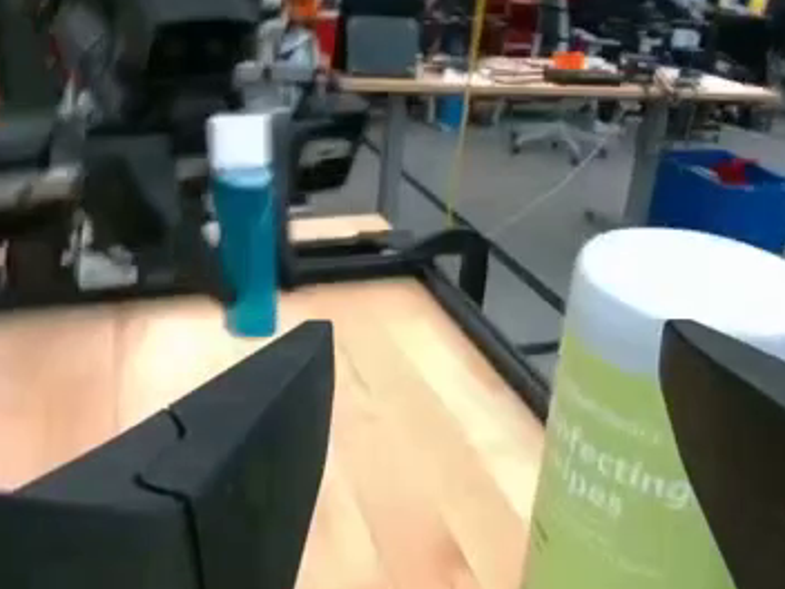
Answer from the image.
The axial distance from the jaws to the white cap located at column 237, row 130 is 179 mm.
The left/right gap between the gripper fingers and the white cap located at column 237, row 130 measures 85 mm to the left.
